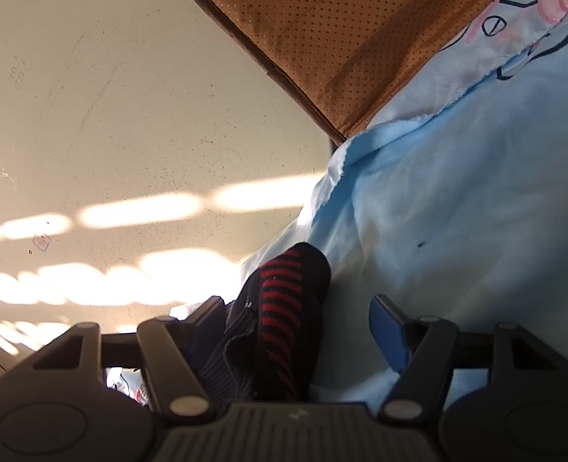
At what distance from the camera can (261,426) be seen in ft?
0.180

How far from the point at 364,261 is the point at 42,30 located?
1.209ft

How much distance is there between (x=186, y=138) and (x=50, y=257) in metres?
0.275

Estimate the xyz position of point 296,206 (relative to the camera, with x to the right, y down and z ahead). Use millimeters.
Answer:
(12, -22, 336)

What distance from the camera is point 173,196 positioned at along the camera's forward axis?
34.7cm

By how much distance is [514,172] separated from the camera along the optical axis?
13.3cm

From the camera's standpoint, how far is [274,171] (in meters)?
0.321

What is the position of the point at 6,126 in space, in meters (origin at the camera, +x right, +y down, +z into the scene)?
(-0.326, -0.123, 0.325)

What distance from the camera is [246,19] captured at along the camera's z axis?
23.8 cm

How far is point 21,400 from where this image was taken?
0.053 meters

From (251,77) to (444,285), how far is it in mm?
226

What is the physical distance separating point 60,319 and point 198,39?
462mm

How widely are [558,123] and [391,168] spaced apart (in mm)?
110

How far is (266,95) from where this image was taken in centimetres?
28.5

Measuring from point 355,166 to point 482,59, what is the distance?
0.383 feet

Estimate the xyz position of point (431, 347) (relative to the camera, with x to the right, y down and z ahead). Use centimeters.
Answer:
(3.5, 2.8, 7.9)

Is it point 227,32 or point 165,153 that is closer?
point 227,32

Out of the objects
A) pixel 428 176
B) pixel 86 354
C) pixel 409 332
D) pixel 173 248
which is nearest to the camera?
pixel 86 354

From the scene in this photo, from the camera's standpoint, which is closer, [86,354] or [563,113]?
[86,354]

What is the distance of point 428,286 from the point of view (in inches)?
5.57

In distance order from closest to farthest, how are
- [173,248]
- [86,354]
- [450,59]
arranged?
[86,354]
[450,59]
[173,248]

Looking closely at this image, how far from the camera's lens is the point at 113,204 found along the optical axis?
0.361m
